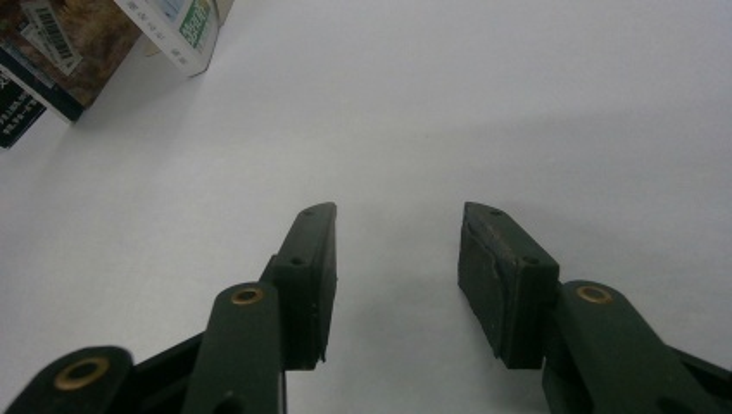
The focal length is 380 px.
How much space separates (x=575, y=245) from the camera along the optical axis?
0.343ft

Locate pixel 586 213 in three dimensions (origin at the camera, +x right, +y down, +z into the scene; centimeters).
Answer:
(6.4, 0.2, 10.8)

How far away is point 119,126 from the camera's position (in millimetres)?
252

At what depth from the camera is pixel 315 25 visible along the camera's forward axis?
0.219 meters

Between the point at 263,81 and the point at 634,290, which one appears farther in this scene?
the point at 263,81

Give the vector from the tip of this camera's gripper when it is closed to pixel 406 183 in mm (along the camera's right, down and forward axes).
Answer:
(6, -15, 25)

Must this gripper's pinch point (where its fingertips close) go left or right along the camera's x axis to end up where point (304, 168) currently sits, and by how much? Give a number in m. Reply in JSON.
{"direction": "left", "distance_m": 0.035}

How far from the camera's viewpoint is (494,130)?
0.439ft

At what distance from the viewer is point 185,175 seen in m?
0.194

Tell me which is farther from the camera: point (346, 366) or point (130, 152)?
point (130, 152)

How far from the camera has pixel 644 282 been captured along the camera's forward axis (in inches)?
3.70

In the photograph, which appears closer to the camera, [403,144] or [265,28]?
[403,144]

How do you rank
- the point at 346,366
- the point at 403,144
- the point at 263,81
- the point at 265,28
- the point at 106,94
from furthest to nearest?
the point at 106,94 > the point at 265,28 > the point at 263,81 > the point at 403,144 > the point at 346,366

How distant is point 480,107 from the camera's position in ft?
0.465

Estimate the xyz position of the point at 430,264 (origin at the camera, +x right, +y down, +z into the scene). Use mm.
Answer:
(21, 18, 118)

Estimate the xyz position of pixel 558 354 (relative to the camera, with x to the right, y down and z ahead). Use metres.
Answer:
(0.031, 0.024, 0.060)

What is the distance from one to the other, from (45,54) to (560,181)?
1.050 ft

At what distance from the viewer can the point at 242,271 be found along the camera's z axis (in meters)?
0.144

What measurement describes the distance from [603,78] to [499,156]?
0.044 metres

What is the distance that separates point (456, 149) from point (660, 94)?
2.53 inches

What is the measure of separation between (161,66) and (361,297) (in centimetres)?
25.3

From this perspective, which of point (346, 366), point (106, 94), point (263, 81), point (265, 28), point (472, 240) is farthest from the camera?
point (106, 94)

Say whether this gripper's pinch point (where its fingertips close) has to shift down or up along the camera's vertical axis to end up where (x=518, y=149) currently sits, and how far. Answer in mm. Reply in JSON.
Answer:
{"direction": "up", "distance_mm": 26}

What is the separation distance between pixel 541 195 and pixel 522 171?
1.1 cm

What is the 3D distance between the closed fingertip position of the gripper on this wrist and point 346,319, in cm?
3.4

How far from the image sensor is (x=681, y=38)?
12.3 cm

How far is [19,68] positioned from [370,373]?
0.306m
